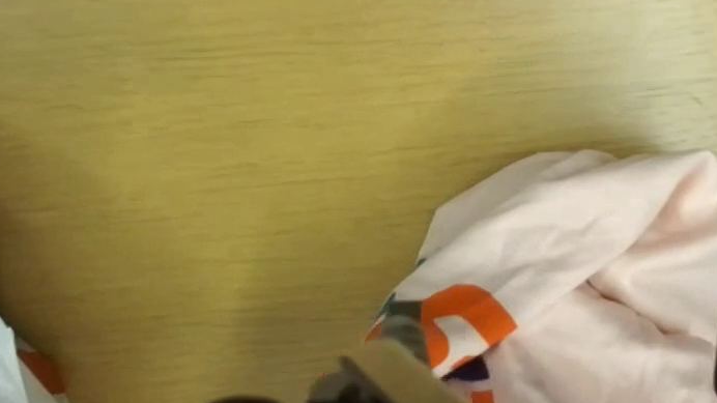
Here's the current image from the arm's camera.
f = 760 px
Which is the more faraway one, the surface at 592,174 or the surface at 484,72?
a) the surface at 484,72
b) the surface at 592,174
a
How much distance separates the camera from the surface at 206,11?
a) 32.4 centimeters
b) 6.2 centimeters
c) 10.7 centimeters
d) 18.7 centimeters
a
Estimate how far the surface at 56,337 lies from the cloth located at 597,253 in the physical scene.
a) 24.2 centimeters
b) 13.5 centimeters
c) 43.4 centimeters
a
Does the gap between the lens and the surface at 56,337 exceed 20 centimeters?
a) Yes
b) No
a
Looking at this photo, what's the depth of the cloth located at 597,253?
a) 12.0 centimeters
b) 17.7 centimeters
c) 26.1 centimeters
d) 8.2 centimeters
c
